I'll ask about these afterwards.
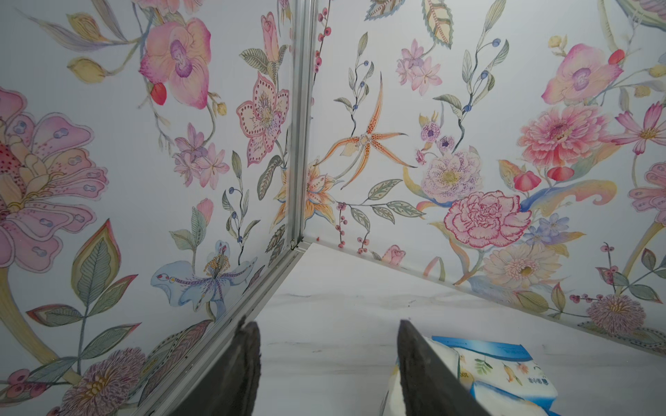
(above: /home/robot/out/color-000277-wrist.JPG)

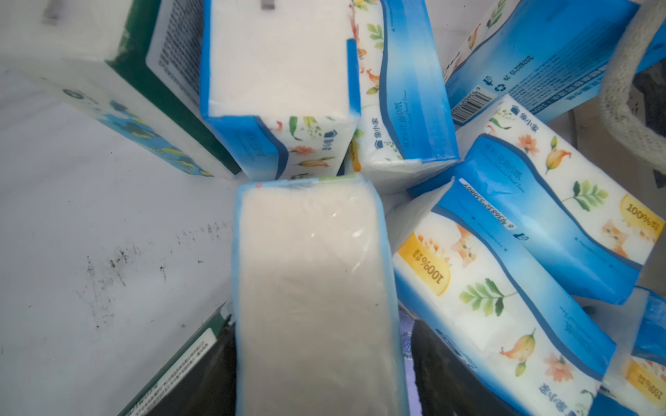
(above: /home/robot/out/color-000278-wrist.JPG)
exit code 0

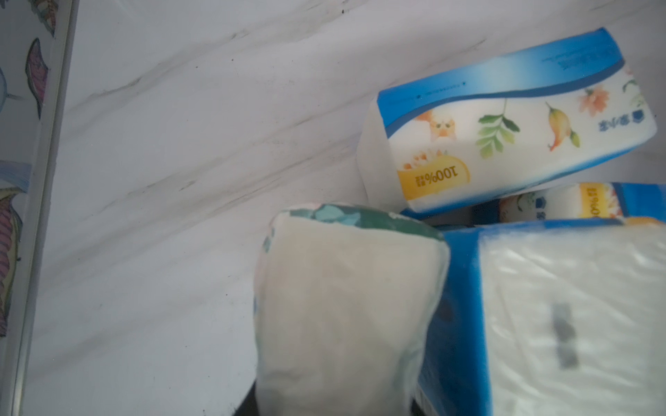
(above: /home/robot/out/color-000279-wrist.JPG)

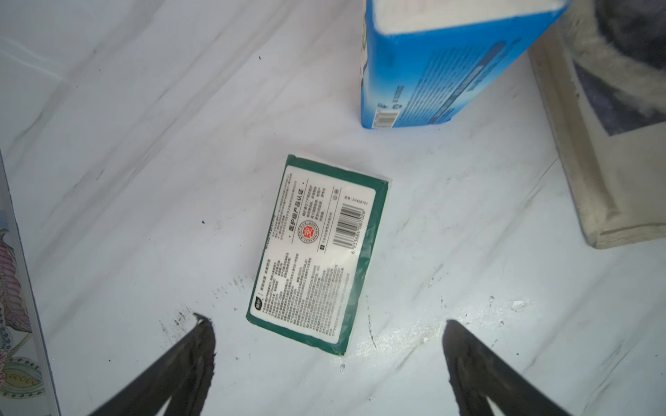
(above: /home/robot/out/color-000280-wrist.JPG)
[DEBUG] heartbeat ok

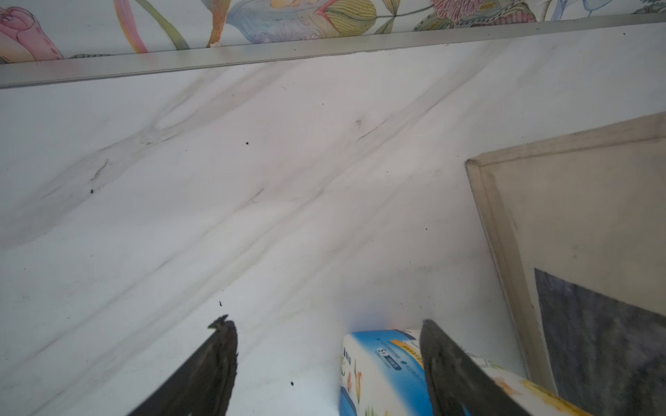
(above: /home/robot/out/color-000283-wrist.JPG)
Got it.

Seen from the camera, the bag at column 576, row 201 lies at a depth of 153 mm.
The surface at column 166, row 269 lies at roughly 191 mm from the camera.
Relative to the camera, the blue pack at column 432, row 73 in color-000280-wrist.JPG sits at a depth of 138 mm.
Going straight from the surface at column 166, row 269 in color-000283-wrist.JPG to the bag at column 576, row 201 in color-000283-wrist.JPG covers 303 mm.
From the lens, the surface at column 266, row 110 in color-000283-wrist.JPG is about 230 mm away.
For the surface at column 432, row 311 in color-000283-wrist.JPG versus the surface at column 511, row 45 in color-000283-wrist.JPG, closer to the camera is the surface at column 432, row 311 in color-000283-wrist.JPG.
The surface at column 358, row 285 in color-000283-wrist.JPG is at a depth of 213 mm.
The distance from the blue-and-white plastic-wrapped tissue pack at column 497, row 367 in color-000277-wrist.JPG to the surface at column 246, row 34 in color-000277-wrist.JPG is 555 mm.
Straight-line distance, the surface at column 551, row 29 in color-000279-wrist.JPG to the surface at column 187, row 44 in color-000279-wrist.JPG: 344 mm.
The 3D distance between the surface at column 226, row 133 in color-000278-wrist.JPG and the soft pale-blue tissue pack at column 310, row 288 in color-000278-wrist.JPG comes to 70 mm.
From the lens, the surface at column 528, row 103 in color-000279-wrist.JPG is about 118 mm away.
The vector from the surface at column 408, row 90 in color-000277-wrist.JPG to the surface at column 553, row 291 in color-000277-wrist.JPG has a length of 512 mm.
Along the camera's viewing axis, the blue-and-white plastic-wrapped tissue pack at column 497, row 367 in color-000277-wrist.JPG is 288 mm out.
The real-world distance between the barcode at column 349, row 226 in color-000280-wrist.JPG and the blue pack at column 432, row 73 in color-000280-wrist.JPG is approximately 112 mm.
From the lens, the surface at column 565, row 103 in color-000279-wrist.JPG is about 116 mm away.
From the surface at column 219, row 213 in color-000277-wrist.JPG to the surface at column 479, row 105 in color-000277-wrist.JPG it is 515 mm.
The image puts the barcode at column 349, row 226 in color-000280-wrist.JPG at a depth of 187 mm.
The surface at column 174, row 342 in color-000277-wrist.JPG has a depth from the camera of 366 mm.
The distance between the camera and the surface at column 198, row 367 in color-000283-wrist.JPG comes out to 70 mm.
